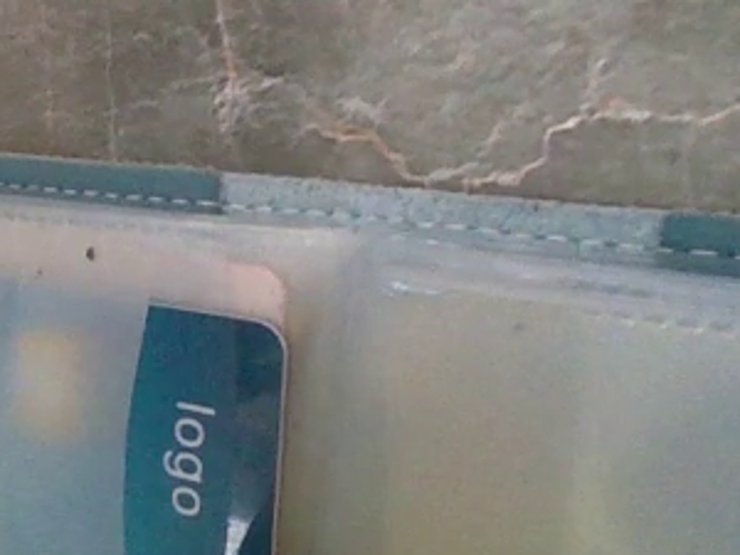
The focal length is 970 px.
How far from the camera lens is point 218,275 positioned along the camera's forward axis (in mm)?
98

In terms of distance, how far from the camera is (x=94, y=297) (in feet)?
0.338

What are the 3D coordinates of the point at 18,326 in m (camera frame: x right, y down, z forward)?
(-0.040, 0.006, 0.107)

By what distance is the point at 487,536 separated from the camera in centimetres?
8.9

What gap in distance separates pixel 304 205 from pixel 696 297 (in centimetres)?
3.7

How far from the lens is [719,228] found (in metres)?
0.080

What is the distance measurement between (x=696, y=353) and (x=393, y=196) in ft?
0.097

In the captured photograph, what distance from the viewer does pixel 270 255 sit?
9.6 centimetres

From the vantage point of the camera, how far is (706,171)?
8.0 cm

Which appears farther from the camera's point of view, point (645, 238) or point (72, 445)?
point (72, 445)

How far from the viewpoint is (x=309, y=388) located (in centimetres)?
9.5

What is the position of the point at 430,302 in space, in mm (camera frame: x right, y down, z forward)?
(5, 2, 90)

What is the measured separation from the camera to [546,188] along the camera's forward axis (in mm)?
86

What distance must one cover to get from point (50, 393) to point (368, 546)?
0.039 meters

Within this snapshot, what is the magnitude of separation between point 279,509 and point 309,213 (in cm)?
3.0

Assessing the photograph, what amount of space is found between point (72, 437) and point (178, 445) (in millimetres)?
16

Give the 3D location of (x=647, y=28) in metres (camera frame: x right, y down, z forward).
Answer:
(0.022, -0.020, 0.081)

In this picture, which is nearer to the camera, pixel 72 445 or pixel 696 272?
pixel 696 272

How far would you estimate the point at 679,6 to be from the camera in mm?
80

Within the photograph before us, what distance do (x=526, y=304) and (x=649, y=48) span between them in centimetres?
2.3
